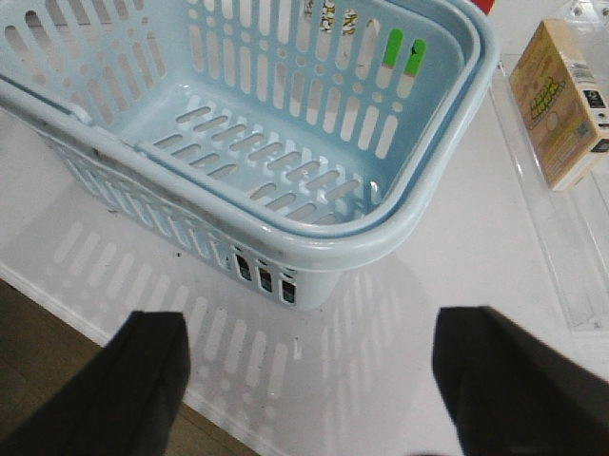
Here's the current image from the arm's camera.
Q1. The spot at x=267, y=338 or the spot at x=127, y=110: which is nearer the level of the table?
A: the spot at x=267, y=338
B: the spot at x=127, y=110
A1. A: the spot at x=267, y=338

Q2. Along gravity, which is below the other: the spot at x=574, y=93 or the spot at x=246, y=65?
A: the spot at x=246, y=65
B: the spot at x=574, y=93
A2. A: the spot at x=246, y=65

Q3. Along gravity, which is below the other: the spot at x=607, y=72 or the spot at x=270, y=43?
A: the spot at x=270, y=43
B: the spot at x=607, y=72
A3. B: the spot at x=607, y=72

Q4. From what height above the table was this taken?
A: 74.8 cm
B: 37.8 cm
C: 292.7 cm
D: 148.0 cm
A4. B: 37.8 cm

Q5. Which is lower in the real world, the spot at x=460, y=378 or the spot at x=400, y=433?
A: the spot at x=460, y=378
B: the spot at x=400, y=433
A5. B: the spot at x=400, y=433

